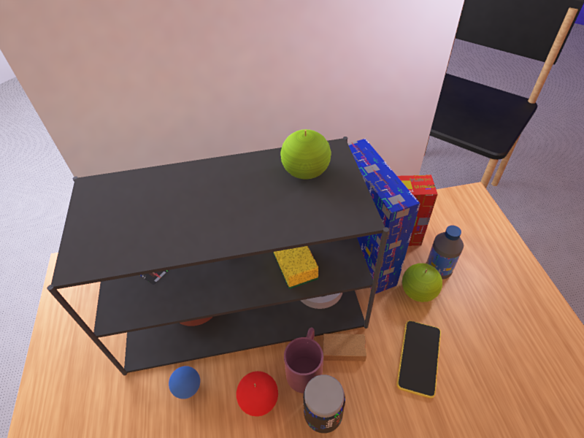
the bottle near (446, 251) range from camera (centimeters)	87
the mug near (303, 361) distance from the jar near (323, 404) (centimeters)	15
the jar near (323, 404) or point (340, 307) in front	jar near (323, 404)
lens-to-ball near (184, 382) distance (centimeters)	75
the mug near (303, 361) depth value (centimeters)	82
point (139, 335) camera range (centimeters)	86
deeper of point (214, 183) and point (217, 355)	point (217, 355)
